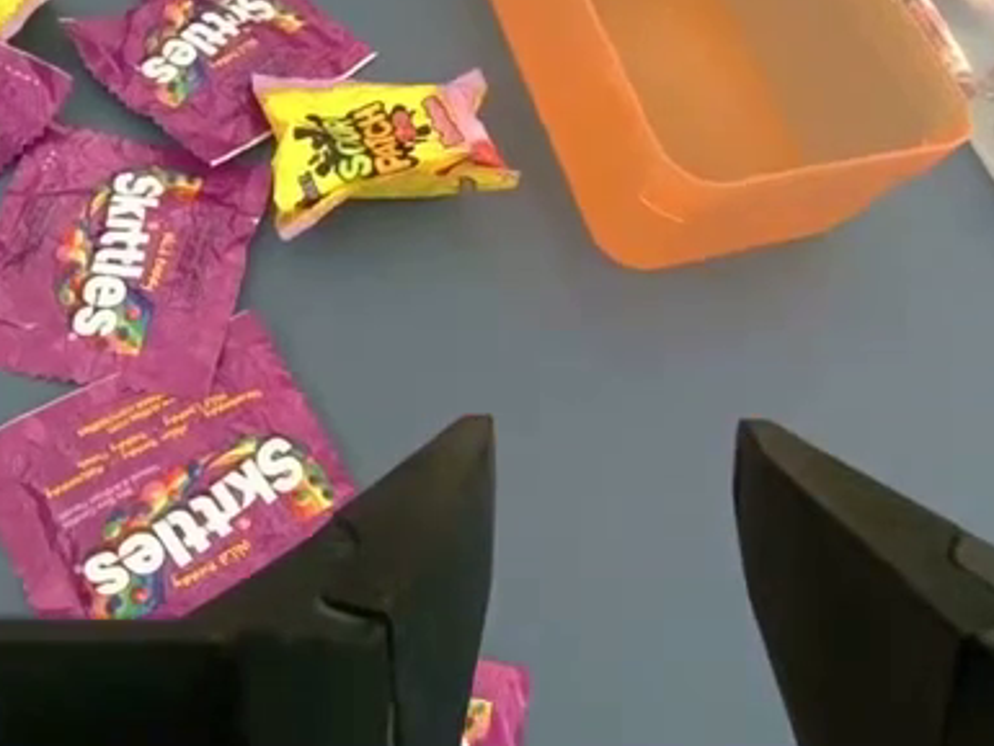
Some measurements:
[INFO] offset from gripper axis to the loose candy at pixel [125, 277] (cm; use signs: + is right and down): -13.2, 2.2
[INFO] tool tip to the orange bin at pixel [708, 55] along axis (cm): 27.4
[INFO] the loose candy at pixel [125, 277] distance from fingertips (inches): 7.4
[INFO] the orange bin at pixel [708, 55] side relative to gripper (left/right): right
